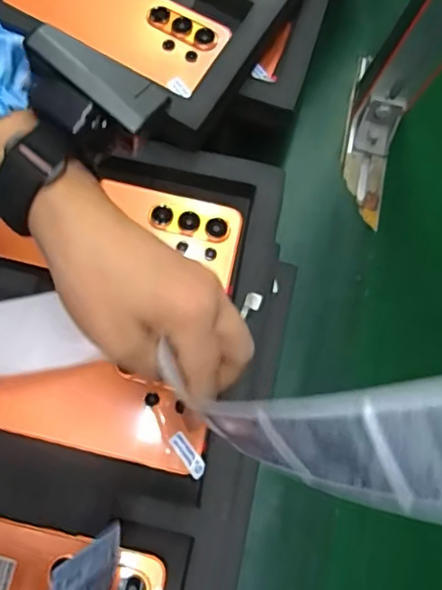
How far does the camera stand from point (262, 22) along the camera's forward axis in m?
0.410

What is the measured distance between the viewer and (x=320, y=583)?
46.7 centimetres

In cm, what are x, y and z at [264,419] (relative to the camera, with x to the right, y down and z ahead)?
(1.3, 4.0, 20.1)

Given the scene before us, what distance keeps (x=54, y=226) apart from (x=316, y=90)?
0.464m

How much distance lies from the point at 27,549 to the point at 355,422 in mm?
243

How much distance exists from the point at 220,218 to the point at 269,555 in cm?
26.1

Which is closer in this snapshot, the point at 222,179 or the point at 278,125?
the point at 222,179

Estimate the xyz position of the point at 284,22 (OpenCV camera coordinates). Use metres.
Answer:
(0.051, -0.233, 0.462)

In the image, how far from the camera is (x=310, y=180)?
56.6cm

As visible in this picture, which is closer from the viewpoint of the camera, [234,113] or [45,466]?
[45,466]

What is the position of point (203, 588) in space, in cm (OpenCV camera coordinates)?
(-1.3, 16.5, 34.3)

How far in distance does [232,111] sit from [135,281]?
0.854 ft

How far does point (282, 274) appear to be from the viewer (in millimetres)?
490

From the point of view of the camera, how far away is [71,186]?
0.248 m

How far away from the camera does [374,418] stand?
0.181 metres

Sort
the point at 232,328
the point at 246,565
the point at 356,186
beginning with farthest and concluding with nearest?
the point at 356,186
the point at 246,565
the point at 232,328

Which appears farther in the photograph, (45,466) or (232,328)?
(45,466)

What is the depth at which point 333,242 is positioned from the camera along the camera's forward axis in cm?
54.8

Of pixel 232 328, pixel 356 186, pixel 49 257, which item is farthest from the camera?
pixel 356 186

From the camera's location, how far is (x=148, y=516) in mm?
343

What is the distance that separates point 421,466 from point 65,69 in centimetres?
20.8

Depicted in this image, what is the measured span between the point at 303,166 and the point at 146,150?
0.224 meters

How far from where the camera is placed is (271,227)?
0.428 m
